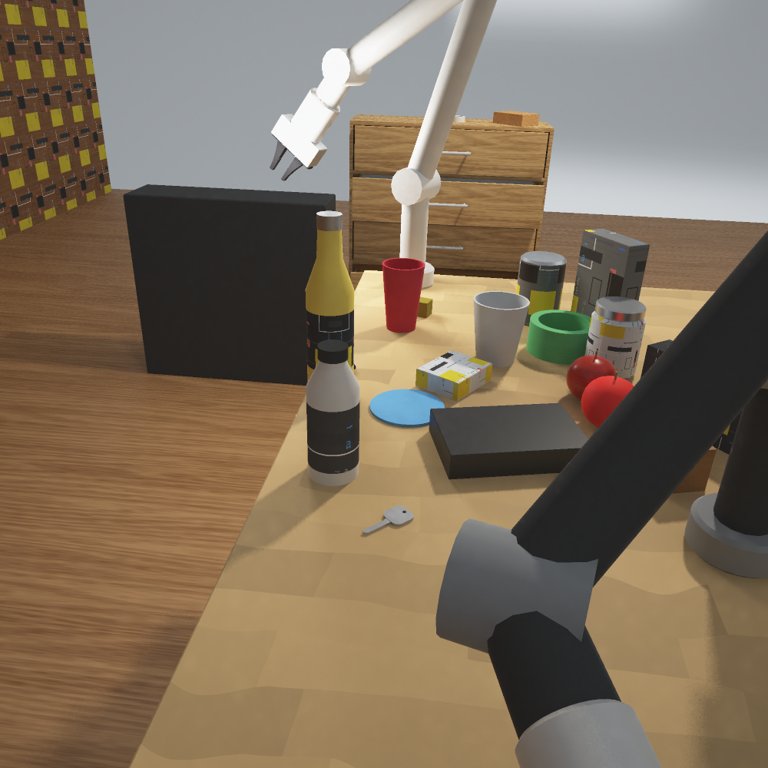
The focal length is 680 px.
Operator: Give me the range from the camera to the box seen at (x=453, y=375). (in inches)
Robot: 35.1
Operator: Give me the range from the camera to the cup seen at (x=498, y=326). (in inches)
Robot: 37.2
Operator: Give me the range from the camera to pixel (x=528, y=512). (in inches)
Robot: 14.6
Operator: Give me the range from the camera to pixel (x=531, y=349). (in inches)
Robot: 40.2
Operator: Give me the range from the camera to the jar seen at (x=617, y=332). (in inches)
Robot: 36.1
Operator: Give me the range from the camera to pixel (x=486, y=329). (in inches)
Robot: 37.6
